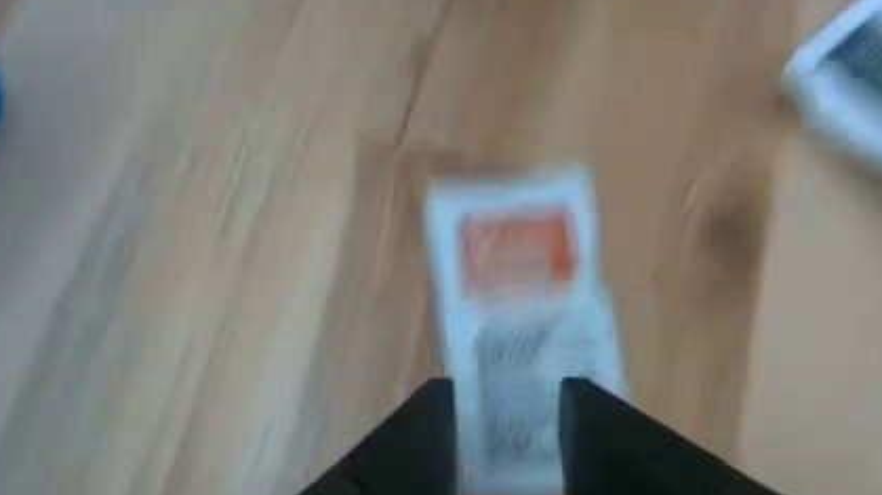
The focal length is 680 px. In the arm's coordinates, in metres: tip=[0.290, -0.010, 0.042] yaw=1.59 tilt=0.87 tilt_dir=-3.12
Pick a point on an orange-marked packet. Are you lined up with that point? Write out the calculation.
Orange-marked packet: at (512, 321)
Going straight down, the gripper lands at: (506, 439)
Error right in the image ~ 0.002 m
Error up in the image ~ 0.021 m
Image right, in the arm's axes = (cos(yaw), sin(yaw)) = (cos(1.59), sin(1.59)) = (-0.019, 1.000)
Image up, in the arm's axes = (-sin(yaw), cos(yaw)) = (-1.000, -0.019)
Move = error right * image right + error up * image up = 0.002 * (-0.019, 1.000) + 0.021 * (-1.000, -0.019) = (-0.021, 0.002) m
Target = tip + move = (0.290, -0.010) + (-0.021, 0.002) = (0.269, -0.008) m
Length of the move = sqrt((-0.021)**2 + 0.002**2) = 0.021 m
Lined up (within 0.02 m)? 0.021 >= 0.02, so no
